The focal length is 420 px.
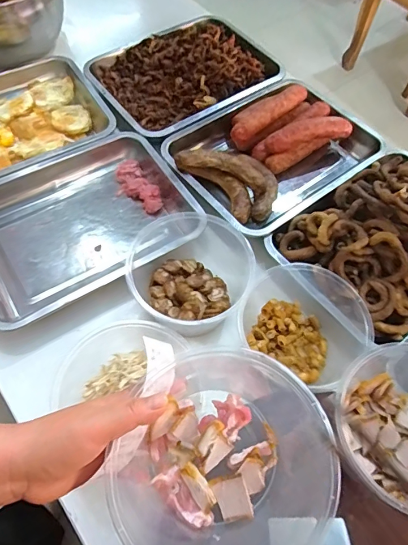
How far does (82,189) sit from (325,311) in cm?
45.4

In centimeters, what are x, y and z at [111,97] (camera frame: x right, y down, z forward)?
(-17.8, -33.8, 81.4)

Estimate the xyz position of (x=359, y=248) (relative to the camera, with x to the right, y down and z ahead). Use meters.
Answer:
(0.221, -0.033, 0.599)

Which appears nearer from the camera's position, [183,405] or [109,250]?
[183,405]

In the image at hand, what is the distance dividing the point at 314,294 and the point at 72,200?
43.1cm

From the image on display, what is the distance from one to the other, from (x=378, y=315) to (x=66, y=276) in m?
0.47

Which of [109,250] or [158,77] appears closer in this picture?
[109,250]

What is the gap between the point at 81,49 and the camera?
129.1cm

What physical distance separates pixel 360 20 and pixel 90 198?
2053 millimetres

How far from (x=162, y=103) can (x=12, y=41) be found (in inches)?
12.97

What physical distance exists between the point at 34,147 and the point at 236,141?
0.36 meters

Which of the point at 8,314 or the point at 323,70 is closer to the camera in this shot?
the point at 8,314

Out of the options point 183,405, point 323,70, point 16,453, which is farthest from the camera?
point 323,70

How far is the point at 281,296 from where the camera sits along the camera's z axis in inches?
24.01

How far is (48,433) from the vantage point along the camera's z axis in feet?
0.97

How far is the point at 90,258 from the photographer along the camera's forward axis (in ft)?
2.22

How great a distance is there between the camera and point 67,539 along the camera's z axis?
111.4 centimetres

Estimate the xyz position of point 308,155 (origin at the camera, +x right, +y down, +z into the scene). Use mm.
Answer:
(199, -222, 800)

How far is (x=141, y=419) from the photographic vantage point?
30.4cm

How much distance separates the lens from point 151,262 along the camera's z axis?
63.0 centimetres

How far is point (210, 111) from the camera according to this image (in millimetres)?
794

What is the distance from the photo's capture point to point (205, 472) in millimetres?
386

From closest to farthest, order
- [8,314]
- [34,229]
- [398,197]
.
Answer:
[398,197] → [8,314] → [34,229]
